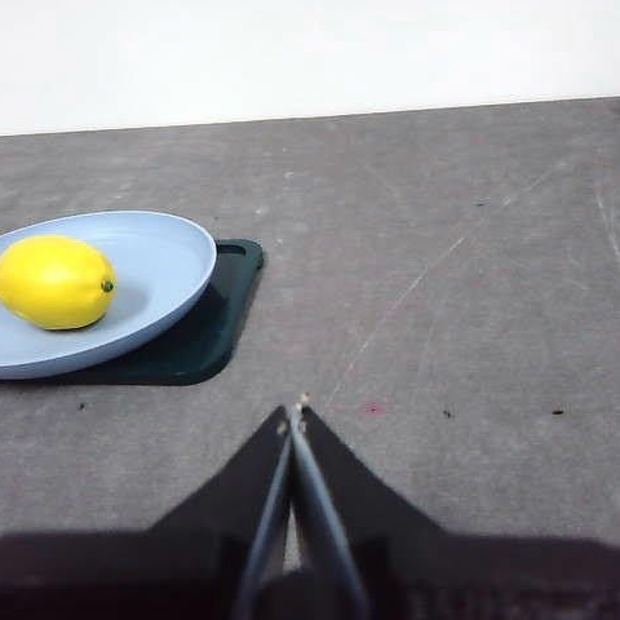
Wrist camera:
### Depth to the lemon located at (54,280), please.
Approx. 337 mm

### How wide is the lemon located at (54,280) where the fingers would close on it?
Approx. 71 mm

